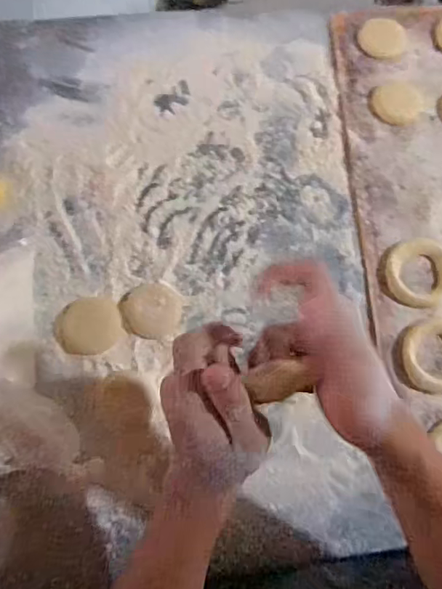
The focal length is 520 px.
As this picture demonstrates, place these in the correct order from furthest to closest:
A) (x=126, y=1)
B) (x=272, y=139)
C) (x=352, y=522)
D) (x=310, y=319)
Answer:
1. (x=126, y=1)
2. (x=272, y=139)
3. (x=352, y=522)
4. (x=310, y=319)

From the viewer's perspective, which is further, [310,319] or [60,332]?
[60,332]

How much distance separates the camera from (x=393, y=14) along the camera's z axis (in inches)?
24.78

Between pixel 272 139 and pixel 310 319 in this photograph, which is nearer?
pixel 310 319

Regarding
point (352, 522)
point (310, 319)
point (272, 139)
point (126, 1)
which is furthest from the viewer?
point (126, 1)

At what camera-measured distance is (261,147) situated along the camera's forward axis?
602mm

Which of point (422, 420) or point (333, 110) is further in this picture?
point (333, 110)

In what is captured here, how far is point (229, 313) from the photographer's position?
562 mm

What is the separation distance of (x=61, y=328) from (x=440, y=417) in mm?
393

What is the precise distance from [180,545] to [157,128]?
43.2 centimetres

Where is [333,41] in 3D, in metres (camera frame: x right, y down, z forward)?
(0.145, -0.328, 0.622)

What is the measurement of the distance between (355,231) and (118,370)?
0.976ft

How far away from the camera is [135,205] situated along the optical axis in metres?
0.587

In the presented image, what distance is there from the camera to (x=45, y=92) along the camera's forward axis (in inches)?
24.34

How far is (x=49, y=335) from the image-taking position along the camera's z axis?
1.821 feet

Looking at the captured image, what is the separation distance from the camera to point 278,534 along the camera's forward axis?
511 millimetres

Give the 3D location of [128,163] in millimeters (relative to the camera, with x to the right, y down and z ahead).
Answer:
(-106, -156, 594)

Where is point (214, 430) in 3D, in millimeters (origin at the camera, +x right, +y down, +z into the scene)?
(-3, 83, 339)

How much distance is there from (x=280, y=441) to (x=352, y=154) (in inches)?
13.10

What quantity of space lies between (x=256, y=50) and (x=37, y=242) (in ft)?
1.165

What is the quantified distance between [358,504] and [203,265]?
28.2cm

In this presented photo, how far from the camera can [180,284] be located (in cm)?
56.5

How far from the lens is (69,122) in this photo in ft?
1.996
